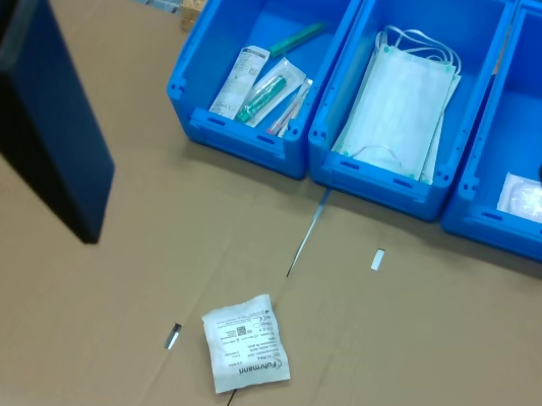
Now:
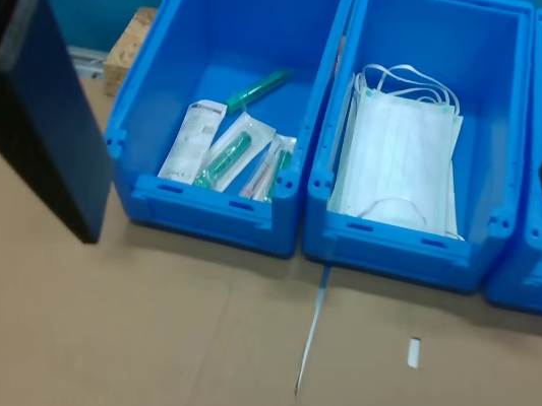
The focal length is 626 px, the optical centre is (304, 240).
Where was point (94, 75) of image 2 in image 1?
[173, 10]
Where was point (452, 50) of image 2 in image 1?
[455, 21]
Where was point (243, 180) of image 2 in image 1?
[275, 115]
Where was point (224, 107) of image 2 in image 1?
[267, 52]
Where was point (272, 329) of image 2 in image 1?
[279, 231]
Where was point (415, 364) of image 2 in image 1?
[376, 267]
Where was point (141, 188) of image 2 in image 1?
[196, 118]
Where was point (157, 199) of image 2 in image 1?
[206, 128]
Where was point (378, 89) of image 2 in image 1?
[395, 46]
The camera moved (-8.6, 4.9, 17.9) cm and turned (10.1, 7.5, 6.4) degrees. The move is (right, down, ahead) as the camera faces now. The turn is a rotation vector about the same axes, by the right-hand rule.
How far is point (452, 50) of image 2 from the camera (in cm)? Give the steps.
Same point in image 1: (455, 21)
Lens distortion: small
Without the rotation = (455, 21) rotated by (-10.1, -7.5, -6.4) degrees = (348, 132)
Shift in x = 348 - 452 = -104 px
Pixels from centre = 348 - 304 = 44 px
Depth = (focal length * move right - pixels from centre * move ahead) / shift = (626 * (-8.6) - 44 * 17.9) / (-104) = (-5383.6 - 787.6) / (-104) = -6171.2 / (-104) = 59.3 cm
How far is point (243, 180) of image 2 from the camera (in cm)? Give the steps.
Same point in image 1: (275, 115)
Lens distortion: small
Without the rotation = (275, 115) rotated by (-10.1, -7.5, -6.4) degrees = (186, 234)
Shift in x = 186 - 243 = -57 px
Pixels from centre = 186 - 304 = -118 px
Depth = (focal length * move right - pixels from centre * move ahead) / shift = (626 * (-8.6) - (-118) * 17.9) / (-57) = (-5383.6 - (-2112.2)) / (-57) = -3271.4 / (-57) = 57.4 cm
